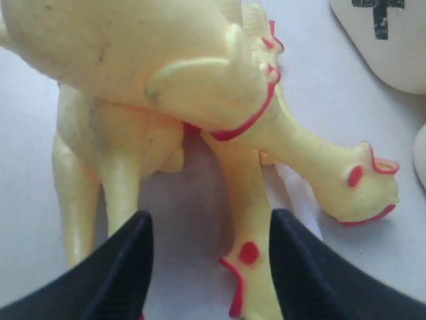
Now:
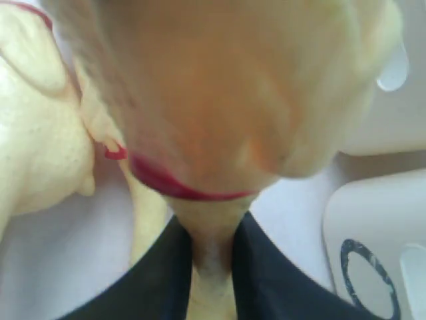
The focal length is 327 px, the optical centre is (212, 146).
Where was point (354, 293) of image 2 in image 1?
out of view
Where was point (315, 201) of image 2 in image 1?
[399, 146]
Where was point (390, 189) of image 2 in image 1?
out of view
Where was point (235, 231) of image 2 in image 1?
on the gripper
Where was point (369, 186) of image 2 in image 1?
out of view
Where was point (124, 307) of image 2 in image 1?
on the gripper
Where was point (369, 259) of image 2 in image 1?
out of view
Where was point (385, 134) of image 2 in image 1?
out of view
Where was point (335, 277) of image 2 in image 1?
out of view
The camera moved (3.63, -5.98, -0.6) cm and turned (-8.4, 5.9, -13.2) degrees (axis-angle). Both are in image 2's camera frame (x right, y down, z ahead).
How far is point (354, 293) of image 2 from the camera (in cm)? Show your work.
Same point in image 1: out of view, so can't triangulate
Depth ≈ 27.0 cm
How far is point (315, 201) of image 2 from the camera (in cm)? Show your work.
Same point in image 1: (399, 146)
Lens distortion: small
Without the rotation = (399, 146) rotated by (8.4, -5.9, 13.2) degrees = (358, 136)
Disparity in y = 136 - 201 = -65 px
Pixels from centre = 136 - 146 = -10 px
Depth = (focal length × move down - pixels from centre × move ahead) / disparity = (327 × (-5.98) - (-10) × (-0.6)) / (-65) = (-1955.46 - 6) / (-65) = -1961.46 / (-65) = 30.2 cm
